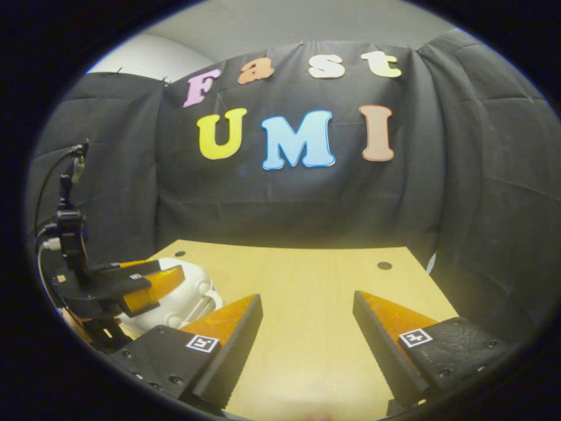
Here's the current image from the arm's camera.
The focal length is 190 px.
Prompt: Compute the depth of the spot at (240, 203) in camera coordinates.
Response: About 0.926 metres

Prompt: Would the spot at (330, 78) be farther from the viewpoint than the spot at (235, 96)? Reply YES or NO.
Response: NO

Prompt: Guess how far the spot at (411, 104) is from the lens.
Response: About 0.578 metres

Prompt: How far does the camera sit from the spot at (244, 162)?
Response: About 0.879 metres

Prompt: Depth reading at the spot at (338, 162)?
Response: About 0.759 metres

